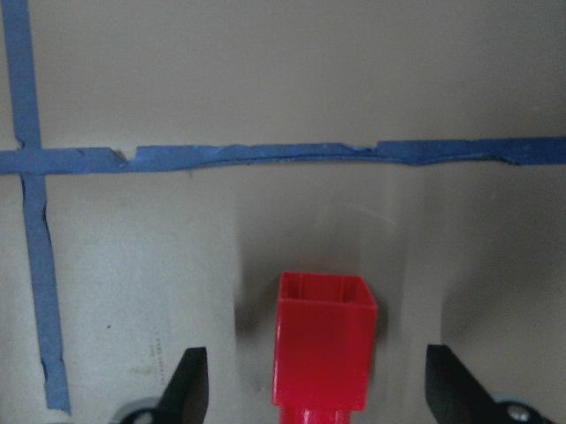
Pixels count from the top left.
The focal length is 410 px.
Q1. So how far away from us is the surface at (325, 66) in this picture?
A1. The surface at (325, 66) sits about 0.148 m away.

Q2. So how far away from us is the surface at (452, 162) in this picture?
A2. The surface at (452, 162) sits about 0.152 m away.

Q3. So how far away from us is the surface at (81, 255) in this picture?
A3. The surface at (81, 255) sits about 0.162 m away.

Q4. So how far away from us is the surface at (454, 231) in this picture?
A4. The surface at (454, 231) sits about 0.156 m away.

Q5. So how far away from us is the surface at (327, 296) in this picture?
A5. The surface at (327, 296) sits about 0.152 m away.

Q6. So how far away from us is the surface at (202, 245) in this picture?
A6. The surface at (202, 245) sits about 0.160 m away.

